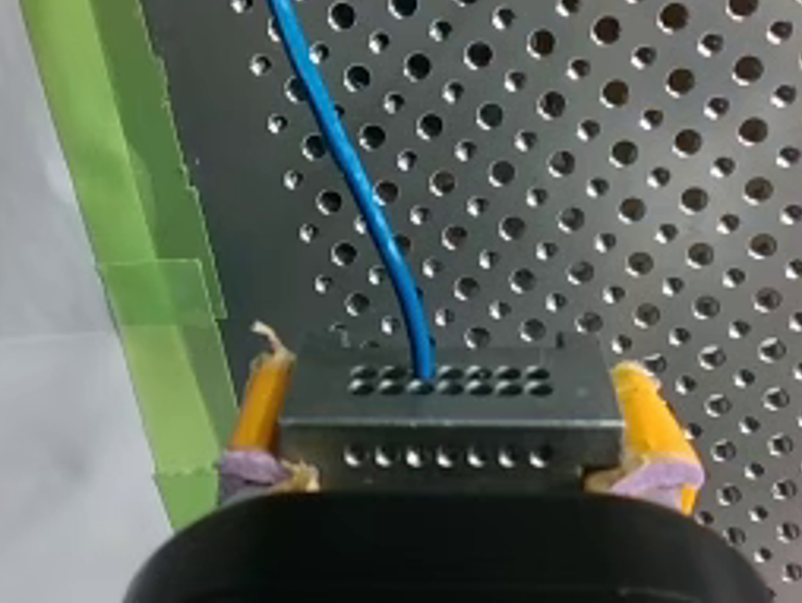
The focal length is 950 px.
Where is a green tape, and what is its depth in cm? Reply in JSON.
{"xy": [102, 77], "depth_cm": 30.7}
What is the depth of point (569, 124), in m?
0.30
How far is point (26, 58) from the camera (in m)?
0.31
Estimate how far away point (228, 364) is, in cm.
35.3
